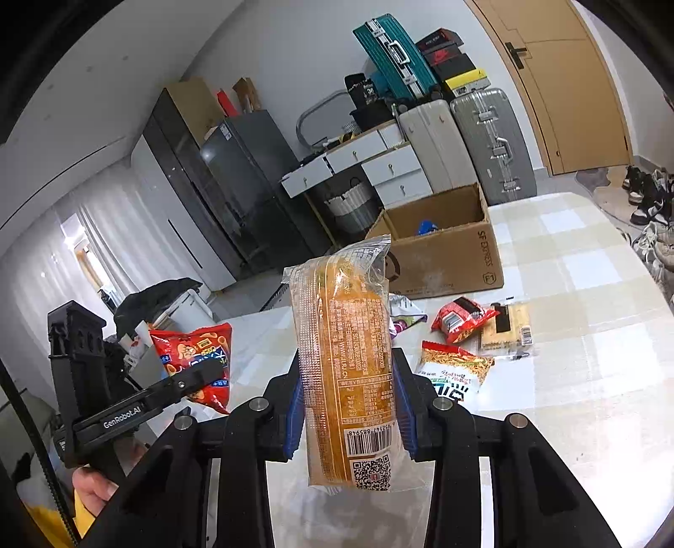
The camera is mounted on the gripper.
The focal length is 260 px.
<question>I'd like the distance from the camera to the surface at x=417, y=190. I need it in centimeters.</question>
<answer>Looks like 161.4 cm.</answer>
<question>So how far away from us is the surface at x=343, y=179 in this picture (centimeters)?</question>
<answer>The depth is 186.8 cm.</answer>
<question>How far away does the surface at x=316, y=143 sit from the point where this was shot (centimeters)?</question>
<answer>About 204.4 cm.</answer>
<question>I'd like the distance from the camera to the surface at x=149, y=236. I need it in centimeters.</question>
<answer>It's 278.8 cm away.</answer>
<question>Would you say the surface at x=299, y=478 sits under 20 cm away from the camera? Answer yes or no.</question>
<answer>No</answer>
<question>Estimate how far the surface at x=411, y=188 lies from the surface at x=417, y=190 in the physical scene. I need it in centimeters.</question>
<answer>approx 4.3 cm</answer>
